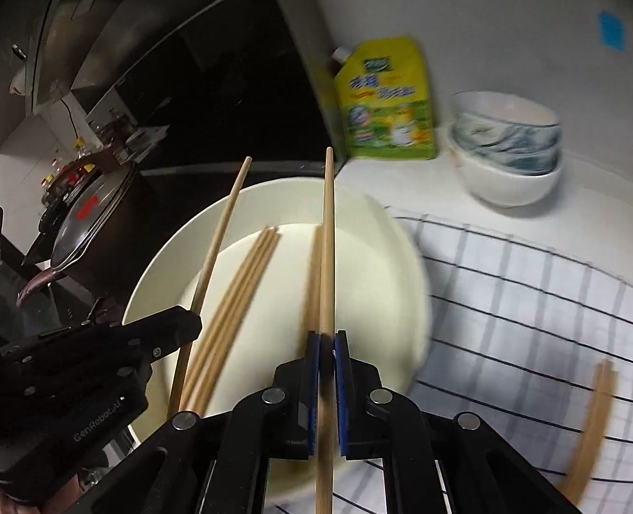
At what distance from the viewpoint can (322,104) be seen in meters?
0.328

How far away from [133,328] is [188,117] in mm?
470

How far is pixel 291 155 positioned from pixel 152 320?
13.98 inches

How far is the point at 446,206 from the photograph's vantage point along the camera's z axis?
1.001 ft

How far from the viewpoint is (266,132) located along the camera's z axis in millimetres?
407

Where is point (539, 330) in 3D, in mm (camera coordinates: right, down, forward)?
(199, 62, 187)

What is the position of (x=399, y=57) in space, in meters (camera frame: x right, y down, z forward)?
(0.102, -0.258, 0.282)

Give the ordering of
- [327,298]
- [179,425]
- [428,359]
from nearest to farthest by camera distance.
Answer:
[179,425] < [327,298] < [428,359]

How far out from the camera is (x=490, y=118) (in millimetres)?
184

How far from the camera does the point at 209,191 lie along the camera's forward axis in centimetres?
49.9

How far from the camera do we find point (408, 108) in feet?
1.050

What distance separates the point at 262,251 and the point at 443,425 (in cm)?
26.4

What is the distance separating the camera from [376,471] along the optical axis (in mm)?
169

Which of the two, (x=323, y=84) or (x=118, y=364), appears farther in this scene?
(x=323, y=84)

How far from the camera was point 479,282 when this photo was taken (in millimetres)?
233

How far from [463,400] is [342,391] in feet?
0.536

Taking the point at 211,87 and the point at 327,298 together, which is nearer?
the point at 327,298

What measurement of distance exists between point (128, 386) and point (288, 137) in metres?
0.391

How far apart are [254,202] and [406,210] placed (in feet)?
0.563

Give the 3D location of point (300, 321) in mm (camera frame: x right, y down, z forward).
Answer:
(-14, 57, 244)

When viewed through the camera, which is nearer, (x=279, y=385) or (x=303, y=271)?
(x=279, y=385)

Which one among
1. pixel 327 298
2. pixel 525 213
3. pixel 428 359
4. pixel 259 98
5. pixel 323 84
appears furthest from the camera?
pixel 259 98

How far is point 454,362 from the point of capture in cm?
20.2
